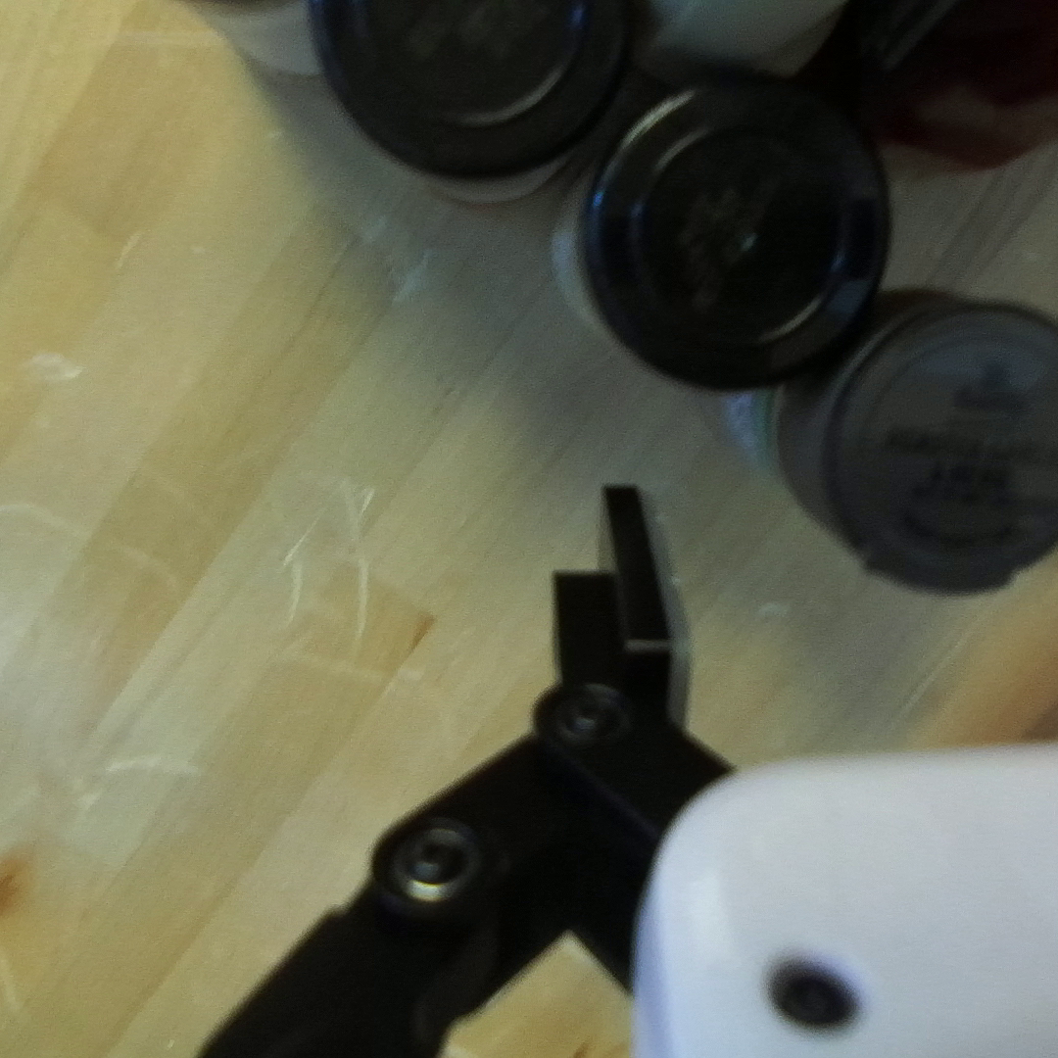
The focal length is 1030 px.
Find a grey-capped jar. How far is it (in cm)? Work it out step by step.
Pixel: (962, 448)
Opposite edges: (863, 337), (1053, 547)
Size in pixels = sqrt((1053 - 863)^2 + (547 - 337)^2) = 283 px
Physical size ≈ 4.3 cm
Distance = focal length * physical size / size in pixels = 1030 * 4.3 / 283 = 15.7 cm
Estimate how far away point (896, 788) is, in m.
0.090
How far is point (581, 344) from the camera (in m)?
0.256
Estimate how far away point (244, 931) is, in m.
0.293
